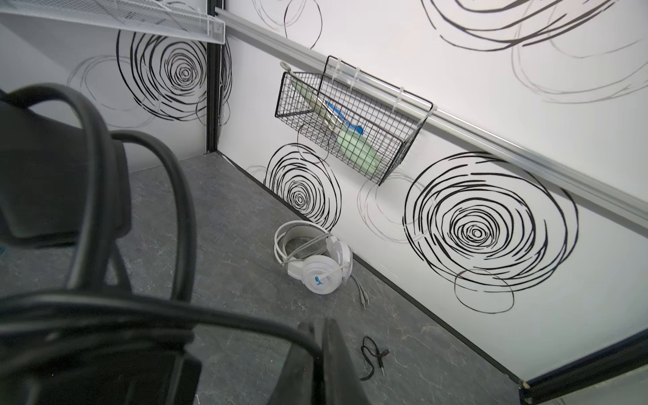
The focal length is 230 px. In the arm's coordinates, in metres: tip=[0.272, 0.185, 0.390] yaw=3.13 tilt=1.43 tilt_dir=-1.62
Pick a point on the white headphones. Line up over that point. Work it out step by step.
White headphones: pixel (322, 273)
Where the gripper would land: below the image
Error right in the image ≈ 0.109 m
Error up in the image ≈ 0.275 m
Image right, in the arm's axes = (cos(yaw), sin(yaw)) = (cos(3.13), sin(3.13)) = (-1.000, 0.012)
Image up, in the arm's axes = (-sin(yaw), cos(yaw)) = (-0.012, -1.000)
Move = error right · image right + error up · image up = 0.109 · (-1.000, 0.012) + 0.275 · (-0.012, -1.000) = (-0.112, -0.274) m
Target = tip + move = (0.272, 0.185) + (-0.112, -0.274) = (0.160, -0.089) m
Distance to move = √((-0.112)² + (-0.274)²) = 0.296 m
Lined up before the move (within 0.02 m)? 0.296 ≥ 0.02, so no
